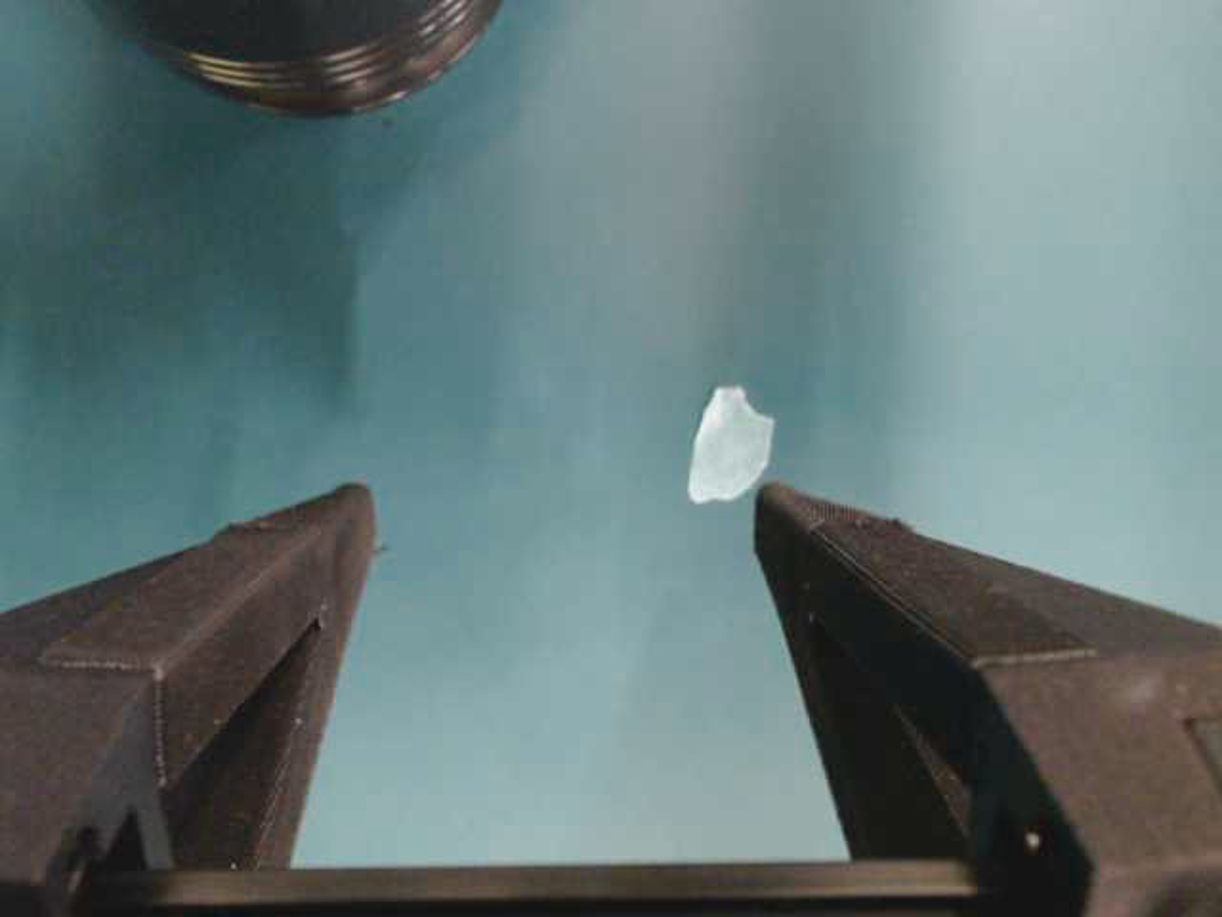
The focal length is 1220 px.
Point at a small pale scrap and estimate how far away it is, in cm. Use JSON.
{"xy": [732, 449], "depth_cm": 18.7}
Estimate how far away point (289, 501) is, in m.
0.18
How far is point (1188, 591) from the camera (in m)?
0.19
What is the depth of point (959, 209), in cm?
18.9
